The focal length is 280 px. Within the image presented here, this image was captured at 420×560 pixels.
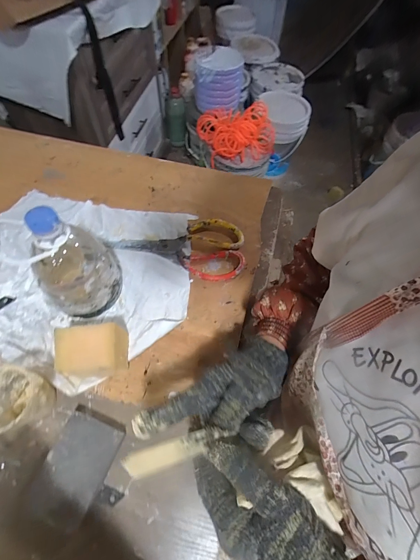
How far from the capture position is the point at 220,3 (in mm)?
1695

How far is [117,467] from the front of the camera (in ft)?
1.088

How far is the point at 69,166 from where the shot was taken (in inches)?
22.01

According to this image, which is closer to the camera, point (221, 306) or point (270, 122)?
point (221, 306)

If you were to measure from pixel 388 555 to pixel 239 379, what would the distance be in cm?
15.0

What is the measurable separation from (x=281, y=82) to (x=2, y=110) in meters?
1.318

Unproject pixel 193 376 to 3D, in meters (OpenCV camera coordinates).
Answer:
(-0.023, 0.132, 0.384)

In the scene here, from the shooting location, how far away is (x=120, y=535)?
0.995ft

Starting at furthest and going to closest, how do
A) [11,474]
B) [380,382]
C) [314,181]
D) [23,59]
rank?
[314,181], [23,59], [11,474], [380,382]

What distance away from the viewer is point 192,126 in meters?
1.429

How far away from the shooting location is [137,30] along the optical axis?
108.1cm

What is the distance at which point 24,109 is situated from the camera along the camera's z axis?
3.316 feet

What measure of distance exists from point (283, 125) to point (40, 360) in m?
1.440

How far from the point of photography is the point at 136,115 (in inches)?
49.09

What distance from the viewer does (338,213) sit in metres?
0.310

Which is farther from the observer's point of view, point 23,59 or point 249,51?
point 249,51

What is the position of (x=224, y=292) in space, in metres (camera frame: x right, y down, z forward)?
(0.024, 0.021, 0.447)

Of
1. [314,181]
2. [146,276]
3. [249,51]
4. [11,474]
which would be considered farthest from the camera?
[314,181]

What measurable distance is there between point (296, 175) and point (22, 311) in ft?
5.598

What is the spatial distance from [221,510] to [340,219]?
29.3cm

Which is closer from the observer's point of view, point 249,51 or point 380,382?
point 380,382

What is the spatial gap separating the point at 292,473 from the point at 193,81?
1872mm

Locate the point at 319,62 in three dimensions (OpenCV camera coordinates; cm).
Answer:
(65.0, -129.0, 165.4)
